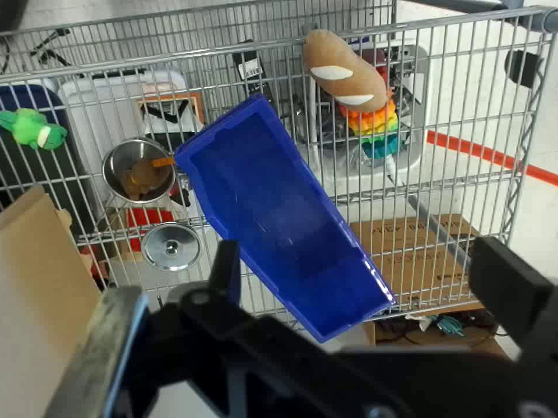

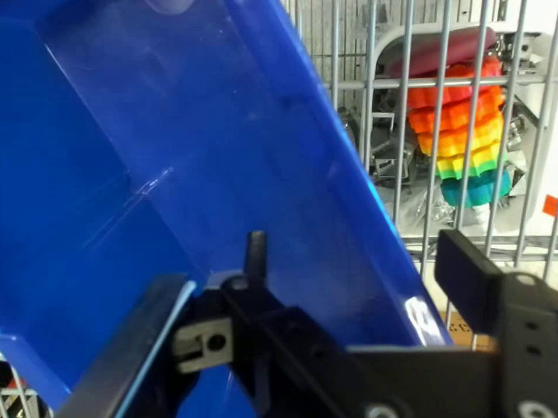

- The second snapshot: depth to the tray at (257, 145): 24.8 centimeters
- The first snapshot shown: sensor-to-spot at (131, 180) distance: 61.9 centimeters
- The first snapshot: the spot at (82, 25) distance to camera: 102.5 centimeters
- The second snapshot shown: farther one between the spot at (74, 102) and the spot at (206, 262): The spot at (206, 262)
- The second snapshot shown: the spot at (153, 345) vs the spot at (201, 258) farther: The spot at (201, 258)
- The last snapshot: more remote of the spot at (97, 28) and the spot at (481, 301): The spot at (97, 28)
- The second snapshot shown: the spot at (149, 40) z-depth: 23.2 centimeters
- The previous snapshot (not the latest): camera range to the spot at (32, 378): 58.9 centimeters
